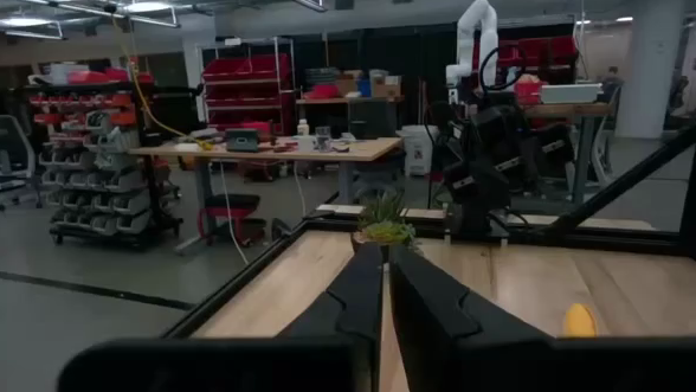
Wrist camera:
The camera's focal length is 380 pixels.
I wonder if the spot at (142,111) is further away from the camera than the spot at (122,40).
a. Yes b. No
b
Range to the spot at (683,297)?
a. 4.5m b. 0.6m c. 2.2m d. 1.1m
b
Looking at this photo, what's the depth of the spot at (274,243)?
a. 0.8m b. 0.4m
a
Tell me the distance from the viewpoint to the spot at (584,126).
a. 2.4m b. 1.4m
a
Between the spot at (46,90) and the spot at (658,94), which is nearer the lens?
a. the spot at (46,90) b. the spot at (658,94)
a
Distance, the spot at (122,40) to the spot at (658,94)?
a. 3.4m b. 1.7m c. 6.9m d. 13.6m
c
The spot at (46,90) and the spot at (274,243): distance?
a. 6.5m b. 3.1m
b
